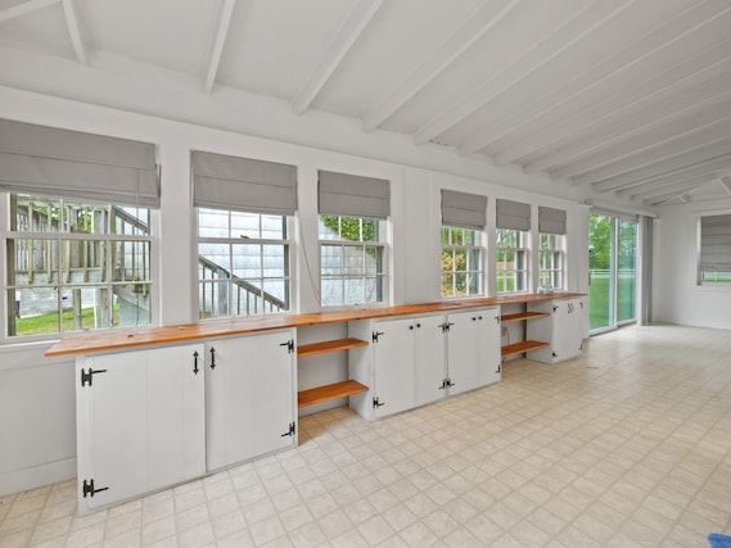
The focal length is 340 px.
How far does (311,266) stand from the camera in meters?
3.47

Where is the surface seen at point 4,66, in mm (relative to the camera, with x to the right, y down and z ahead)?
(-2412, -1392, 2336)

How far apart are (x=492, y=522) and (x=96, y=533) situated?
224 cm

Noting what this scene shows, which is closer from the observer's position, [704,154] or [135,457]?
[135,457]

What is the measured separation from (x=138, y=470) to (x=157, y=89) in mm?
2825

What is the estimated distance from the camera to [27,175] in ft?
7.81

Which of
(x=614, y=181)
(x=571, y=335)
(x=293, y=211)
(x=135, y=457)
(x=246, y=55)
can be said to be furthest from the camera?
(x=614, y=181)

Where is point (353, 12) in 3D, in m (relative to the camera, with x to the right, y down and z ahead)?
(-0.08, -1.78, 2.32)

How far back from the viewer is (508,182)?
17.3 feet

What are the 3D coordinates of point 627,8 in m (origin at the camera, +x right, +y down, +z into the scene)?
(1.81, -1.83, 2.31)

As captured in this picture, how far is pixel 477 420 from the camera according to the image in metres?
3.23

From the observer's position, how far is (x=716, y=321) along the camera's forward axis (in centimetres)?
737

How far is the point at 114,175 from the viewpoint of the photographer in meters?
2.62

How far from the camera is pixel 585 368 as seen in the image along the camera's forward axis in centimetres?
474

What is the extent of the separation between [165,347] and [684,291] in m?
10.4

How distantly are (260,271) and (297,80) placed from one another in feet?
5.81

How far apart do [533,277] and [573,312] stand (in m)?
0.79

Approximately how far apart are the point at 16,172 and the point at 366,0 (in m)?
2.60

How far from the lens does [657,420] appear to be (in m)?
3.15

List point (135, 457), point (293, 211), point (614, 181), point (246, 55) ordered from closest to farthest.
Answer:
point (135, 457)
point (246, 55)
point (293, 211)
point (614, 181)

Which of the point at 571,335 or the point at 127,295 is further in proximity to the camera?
the point at 571,335

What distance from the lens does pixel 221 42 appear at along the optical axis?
2393mm

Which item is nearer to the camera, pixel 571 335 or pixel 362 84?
pixel 362 84
